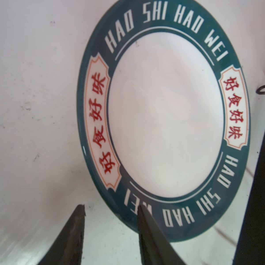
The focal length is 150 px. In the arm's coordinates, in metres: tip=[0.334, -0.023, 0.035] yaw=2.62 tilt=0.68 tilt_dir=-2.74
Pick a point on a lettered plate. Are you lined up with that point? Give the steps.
Lettered plate: pixel (164, 119)
Spot straight below the gripper: (95, 201)
Offset right in the picture: about 0.069 m
Offset up in the picture: about 0.064 m
Picture right, in the arm's axes = (cos(yaw), sin(yaw)) = (cos(2.62), sin(2.62)) = (-0.867, 0.498)
Picture up, in the arm's axes = (-sin(yaw), cos(yaw)) = (-0.498, -0.867)
Move = offset right * picture right + offset up * picture up = 0.069 * (-0.867, 0.498) + 0.064 * (-0.498, -0.867) = (-0.092, -0.021) m
Target = tip + move = (0.334, -0.023) + (-0.092, -0.021) = (0.242, -0.044) m
Distance to move = sqrt((-0.092)^2 + (-0.021)^2) = 0.094 m
Lined up (within 0.02 m)? 0.094 >= 0.02, so no
